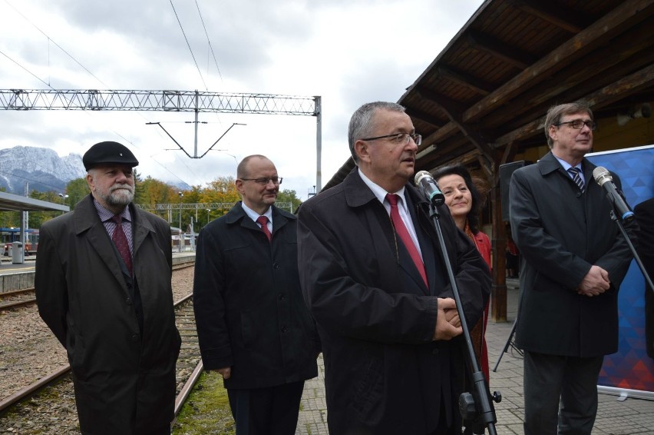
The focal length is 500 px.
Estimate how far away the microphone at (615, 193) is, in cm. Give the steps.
Opposite edges: (597, 167), (628, 218)
Actual size parallel to the image plane ≈ 30.5 cm
Apparent size = √((628 - 597)² + (218 - 167)²) = 60 px
Distance = focal length · actual size / apparent size = 500 · 30.5 / 60 = 254.2 cm
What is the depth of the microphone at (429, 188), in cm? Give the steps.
Opposite edges: (417, 172), (441, 205)
Actual size parallel to the image plane ≈ 16.1 cm
Apparent size = √((441 - 417)² + (205 - 172)²) = 41 px
Distance = focal length · actual size / apparent size = 500 · 16.1 / 41 = 196.3 cm
